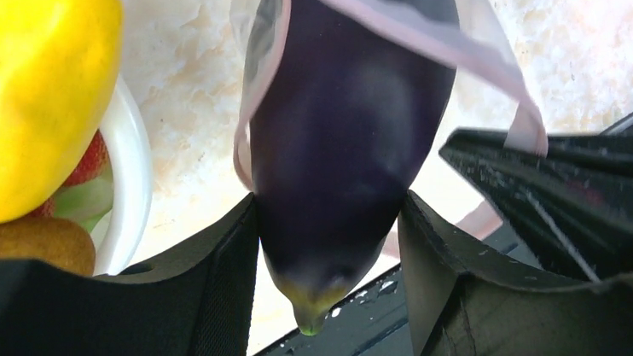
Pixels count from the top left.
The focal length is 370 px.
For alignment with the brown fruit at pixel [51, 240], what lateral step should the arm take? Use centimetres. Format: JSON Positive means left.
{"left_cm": 11.7}

